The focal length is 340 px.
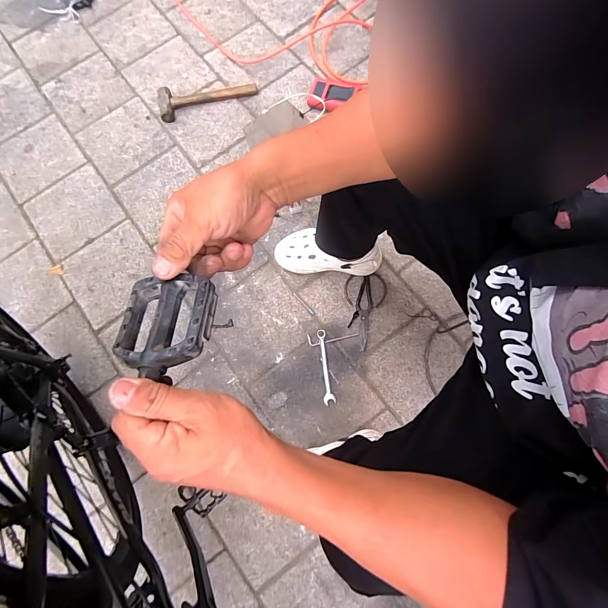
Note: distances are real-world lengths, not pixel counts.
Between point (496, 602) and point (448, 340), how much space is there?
0.691m

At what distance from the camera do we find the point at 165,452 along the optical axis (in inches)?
9.62

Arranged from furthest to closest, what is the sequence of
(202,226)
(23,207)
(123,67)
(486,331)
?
1. (123,67)
2. (23,207)
3. (486,331)
4. (202,226)

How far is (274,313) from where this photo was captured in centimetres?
91.6

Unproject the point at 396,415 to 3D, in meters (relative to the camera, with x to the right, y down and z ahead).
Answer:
(0.226, 0.273, 0.827)

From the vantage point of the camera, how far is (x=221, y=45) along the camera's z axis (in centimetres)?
114.0

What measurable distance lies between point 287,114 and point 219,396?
0.793 metres

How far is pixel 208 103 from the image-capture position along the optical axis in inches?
42.36

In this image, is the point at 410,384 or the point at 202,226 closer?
the point at 202,226

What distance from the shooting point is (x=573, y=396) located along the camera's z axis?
0.249m

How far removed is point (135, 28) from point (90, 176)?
1.890ft

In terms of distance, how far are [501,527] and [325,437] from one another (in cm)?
60.5

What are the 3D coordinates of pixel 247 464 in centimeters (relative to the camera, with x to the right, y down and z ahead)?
(-4.3, 12.1, 25.5)

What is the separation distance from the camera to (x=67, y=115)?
3.583ft

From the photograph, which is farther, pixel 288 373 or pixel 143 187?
pixel 143 187

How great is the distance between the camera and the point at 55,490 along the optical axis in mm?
431

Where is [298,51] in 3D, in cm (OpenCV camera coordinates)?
(-1.6, -82.7, 110.4)

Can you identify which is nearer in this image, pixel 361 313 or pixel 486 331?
pixel 486 331

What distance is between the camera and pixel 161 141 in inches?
41.83

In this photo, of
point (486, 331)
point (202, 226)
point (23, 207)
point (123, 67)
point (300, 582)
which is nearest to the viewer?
point (202, 226)

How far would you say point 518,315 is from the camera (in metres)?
0.386

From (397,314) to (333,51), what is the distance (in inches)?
35.32

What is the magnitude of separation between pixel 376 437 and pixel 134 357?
2.025 ft
